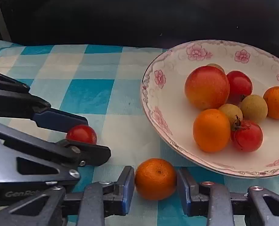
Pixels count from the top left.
Q: depth of the spot at pixel (195, 53)
Answer in a sentence.
A: It's roughly 25.7 cm from the lens.
Q: Tell me how far it is between the spot at pixel (56, 200) and the spot at pixel (61, 101). Tell me briefly.
A: Looks like 18.7 cm.
Q: So how far away from us is the mandarin near (156, 178) in this picture? Tell me briefly.
A: 13.3 cm or so.
Q: What's the range from the camera to the spot at pixel (56, 200)? Tell me briefly.
A: Maybe 7.7 cm.
Q: How far into the scene is the spot at pixel (253, 96), counting from the camera? Tell me briefly.
A: About 19.1 cm.
Q: How far from the camera would you say the spot at pixel (99, 120) is? Tell me briefly.
A: 22.8 cm, roughly.
